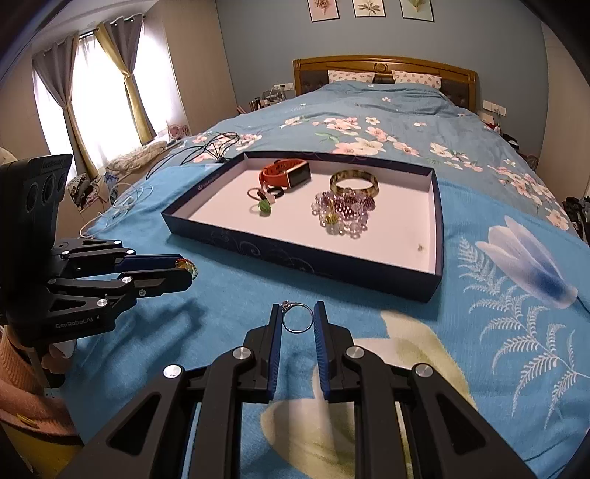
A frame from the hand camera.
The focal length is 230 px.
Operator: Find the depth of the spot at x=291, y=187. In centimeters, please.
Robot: 28.7 centimeters.
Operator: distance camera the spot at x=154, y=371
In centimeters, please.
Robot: 13.5 centimeters.
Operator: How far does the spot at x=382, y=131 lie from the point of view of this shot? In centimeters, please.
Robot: 67.4 centimeters.
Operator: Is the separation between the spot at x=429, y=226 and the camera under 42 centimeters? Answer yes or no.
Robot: Yes.
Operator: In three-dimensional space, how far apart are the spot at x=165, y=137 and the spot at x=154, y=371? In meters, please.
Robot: 2.756 meters.
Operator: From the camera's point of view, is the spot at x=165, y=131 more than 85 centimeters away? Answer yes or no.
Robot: Yes.
